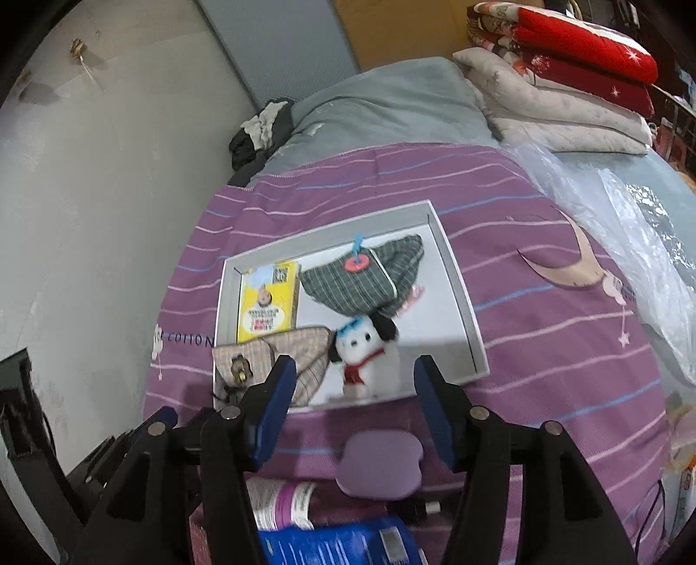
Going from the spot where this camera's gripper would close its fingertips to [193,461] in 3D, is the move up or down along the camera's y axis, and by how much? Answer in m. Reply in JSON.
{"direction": "down", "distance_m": 0.018}

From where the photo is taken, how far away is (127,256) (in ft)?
1.248

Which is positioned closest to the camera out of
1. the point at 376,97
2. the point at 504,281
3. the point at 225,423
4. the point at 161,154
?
the point at 225,423

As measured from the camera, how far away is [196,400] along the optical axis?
9.88 inches

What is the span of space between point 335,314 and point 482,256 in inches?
6.64

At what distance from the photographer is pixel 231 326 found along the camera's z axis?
11.63 inches

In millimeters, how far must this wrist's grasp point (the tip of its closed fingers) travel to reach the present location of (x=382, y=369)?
90

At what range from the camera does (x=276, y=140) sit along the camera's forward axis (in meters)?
0.667

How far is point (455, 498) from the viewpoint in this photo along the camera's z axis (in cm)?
14.8

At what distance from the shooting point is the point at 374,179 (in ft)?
1.250

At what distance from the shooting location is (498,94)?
42.3 cm

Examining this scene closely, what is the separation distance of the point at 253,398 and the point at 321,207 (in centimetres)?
33.3

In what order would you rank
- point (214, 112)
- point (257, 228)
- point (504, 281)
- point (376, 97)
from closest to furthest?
1. point (504, 281)
2. point (257, 228)
3. point (376, 97)
4. point (214, 112)

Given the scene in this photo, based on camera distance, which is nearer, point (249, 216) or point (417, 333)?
point (417, 333)

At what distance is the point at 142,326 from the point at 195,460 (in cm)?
50.5

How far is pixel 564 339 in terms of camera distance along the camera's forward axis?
0.181m

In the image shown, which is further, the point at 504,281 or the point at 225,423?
the point at 504,281

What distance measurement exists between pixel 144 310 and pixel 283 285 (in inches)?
14.28

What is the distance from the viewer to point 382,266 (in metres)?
0.249

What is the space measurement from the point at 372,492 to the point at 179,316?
1.080ft

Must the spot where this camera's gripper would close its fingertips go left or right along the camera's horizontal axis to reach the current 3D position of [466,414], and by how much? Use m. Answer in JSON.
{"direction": "right", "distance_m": 0.035}

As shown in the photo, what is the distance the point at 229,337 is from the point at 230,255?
127 millimetres

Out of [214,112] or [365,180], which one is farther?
[214,112]

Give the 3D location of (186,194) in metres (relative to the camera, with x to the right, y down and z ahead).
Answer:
(-0.426, -0.247, 0.547)

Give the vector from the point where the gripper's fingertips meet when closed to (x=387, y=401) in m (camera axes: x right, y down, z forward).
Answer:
(0.028, 0.060, 0.090)

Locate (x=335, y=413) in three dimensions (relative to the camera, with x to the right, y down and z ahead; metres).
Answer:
(-0.017, 0.112, 0.227)

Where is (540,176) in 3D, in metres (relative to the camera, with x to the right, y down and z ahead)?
(0.279, -0.173, 0.299)
